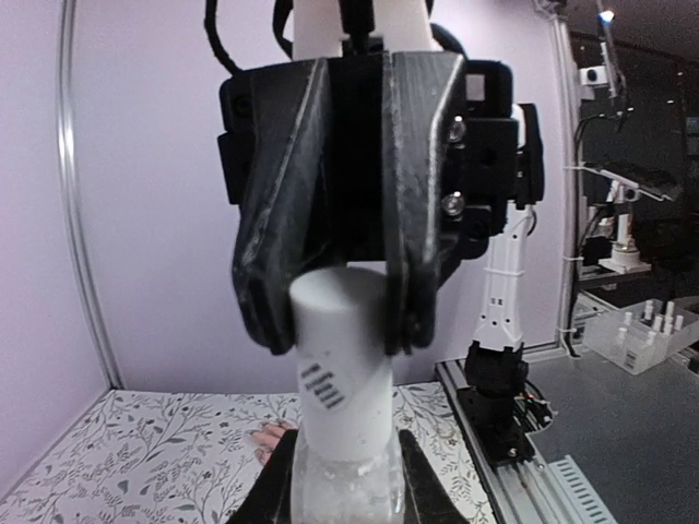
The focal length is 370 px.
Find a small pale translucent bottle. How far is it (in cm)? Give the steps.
Position in the image: (347, 480)
Endpoints: (299, 395), (391, 395)
Size in the image = 391 − 299 = 92 px
Actual size ≈ 1.6 cm
Distance from the camera = focal length × actual size ÷ size in the image = 370 × 1.6 ÷ 92 = 6.4 cm
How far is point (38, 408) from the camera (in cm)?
48.4
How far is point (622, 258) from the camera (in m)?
1.07
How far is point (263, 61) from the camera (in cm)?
59.9
